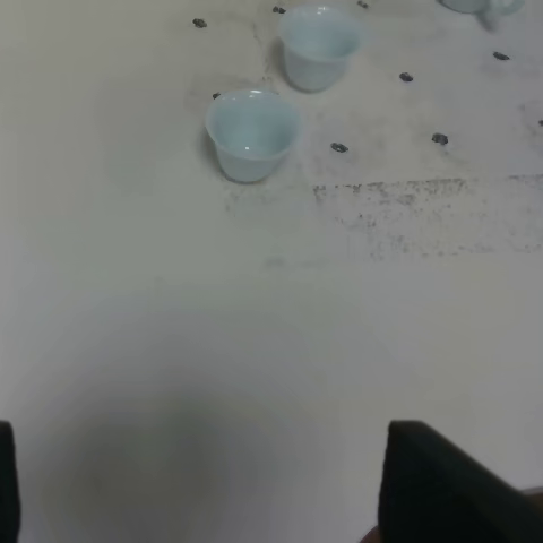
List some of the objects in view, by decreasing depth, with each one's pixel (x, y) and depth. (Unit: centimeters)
1. white porcelain cup: [319, 42]; 46.7 cm
2. white porcelain cup: [252, 131]; 42.4 cm

